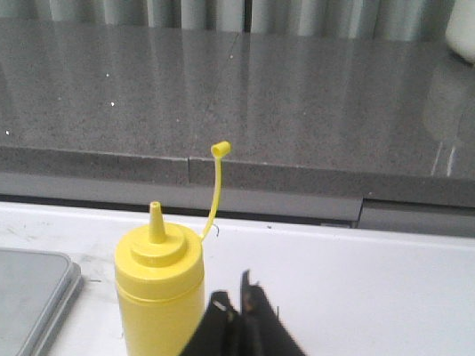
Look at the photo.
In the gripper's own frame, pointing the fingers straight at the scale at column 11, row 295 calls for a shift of 21.3 cm to the left and 15.9 cm down.
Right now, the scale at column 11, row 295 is 37.4 cm from the gripper tips.
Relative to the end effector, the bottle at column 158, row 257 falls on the left.
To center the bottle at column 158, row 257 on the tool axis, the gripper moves 5.0 cm to the left and 6.0 cm down.
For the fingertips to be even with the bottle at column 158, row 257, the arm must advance 15.2 cm.
